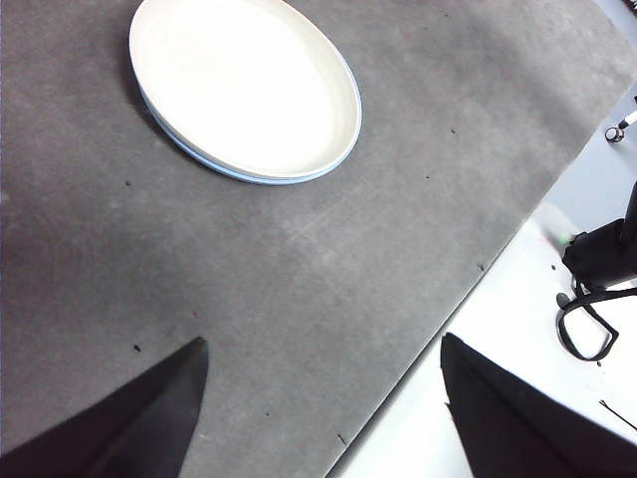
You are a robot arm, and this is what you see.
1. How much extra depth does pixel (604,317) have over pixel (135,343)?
19.0 centimeters.
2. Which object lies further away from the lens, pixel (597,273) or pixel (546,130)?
Pixel (546,130).
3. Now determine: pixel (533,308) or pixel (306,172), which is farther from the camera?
Pixel (533,308).
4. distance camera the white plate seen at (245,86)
41.5 centimeters.
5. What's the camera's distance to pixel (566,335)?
46.2 centimeters.
